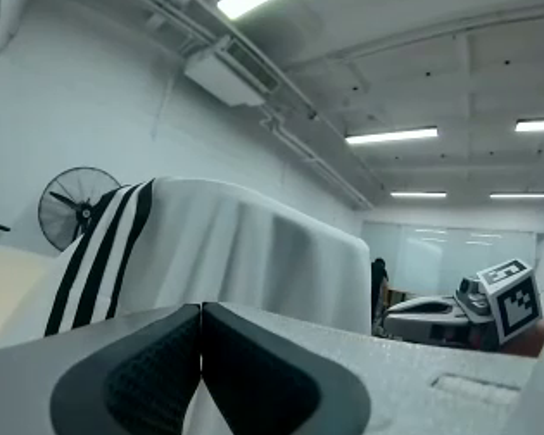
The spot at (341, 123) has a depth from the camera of 198 in.
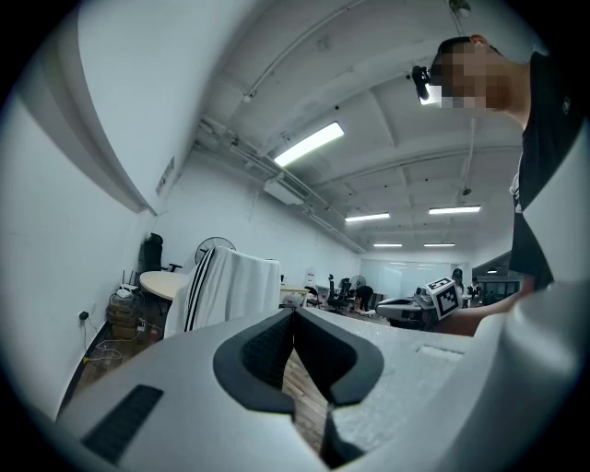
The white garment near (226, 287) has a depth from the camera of 19 in.
